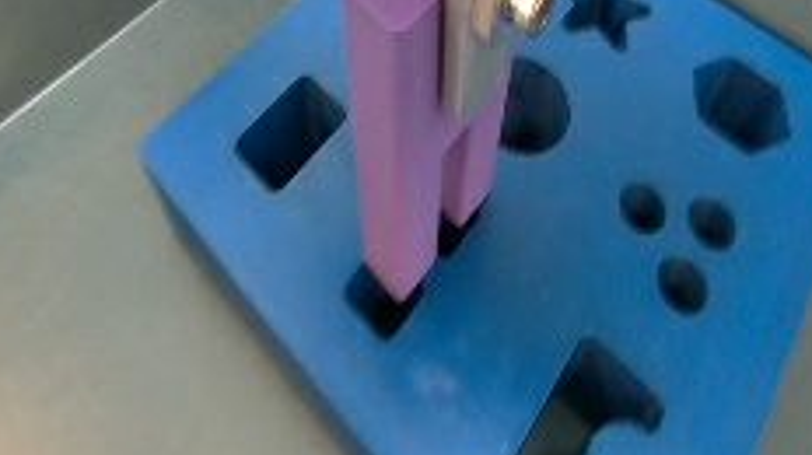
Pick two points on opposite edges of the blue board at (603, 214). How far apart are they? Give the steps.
True span ≈ 23.9 cm
Edges: (341, 428), (800, 55)
Span in pixels = √((800 - 341)² + (428 - 55)²) = 591 px
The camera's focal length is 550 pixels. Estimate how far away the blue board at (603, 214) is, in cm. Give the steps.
Depth = focal length × true span / span in pixels = 550 × 23.9 / 591 = 22.2 cm
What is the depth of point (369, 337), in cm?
19.0
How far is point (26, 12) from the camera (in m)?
0.290
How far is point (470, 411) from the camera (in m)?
0.179
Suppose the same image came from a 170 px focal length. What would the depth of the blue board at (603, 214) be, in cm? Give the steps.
Depth = focal length × true span / span in pixels = 170 × 23.9 / 591 = 6.9 cm
